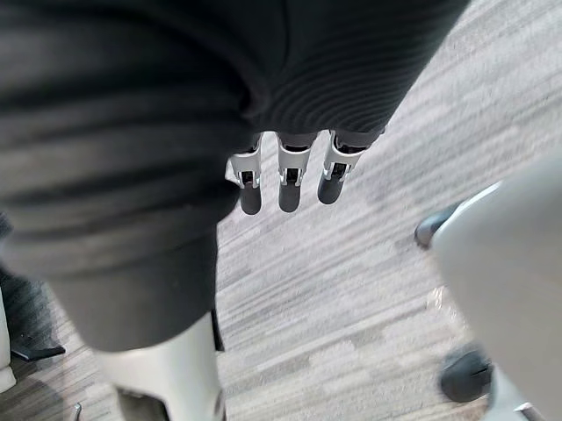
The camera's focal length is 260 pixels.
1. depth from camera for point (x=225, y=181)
Somewhere near 61mm.
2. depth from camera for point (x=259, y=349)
Somewhere near 675mm.
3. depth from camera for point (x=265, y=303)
Somewhere near 661mm.
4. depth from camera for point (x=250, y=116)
Somewhere near 60mm.
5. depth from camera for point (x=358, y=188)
Somewhere near 564mm.
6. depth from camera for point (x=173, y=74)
Somewhere near 43mm.
